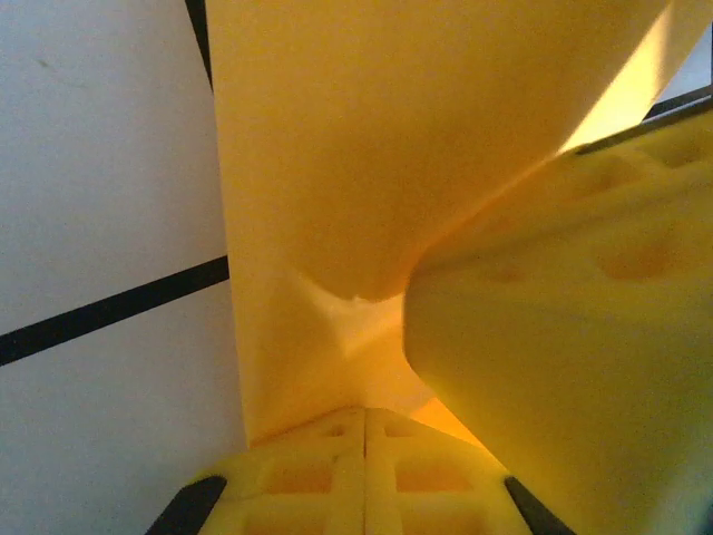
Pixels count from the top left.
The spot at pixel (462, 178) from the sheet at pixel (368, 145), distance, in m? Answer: 0.026m
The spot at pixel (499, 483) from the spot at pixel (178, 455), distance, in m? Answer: 0.051m
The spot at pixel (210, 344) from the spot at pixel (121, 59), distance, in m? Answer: 0.045m
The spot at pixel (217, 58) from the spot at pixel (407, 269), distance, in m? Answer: 0.050m
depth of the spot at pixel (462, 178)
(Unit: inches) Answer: 3.6in
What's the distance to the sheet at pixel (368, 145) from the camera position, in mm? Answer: 76mm
